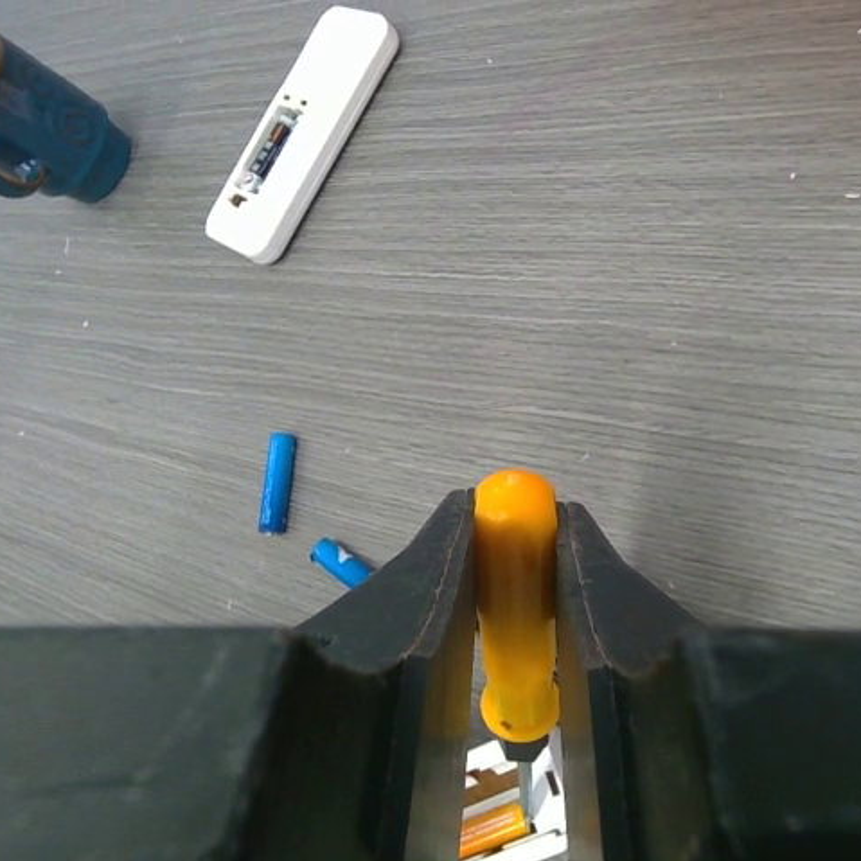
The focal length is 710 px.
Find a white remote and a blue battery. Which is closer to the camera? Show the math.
White remote: at (308, 121), depth ≈ 32.9 cm
Blue battery: at (281, 450), depth ≈ 29.8 cm
Compare the depths: 29.8 < 32.9
Answer: blue battery
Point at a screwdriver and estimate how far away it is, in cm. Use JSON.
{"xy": [516, 516], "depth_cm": 12.3}
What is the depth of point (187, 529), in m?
0.322
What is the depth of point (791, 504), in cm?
21.5
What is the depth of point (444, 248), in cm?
29.8
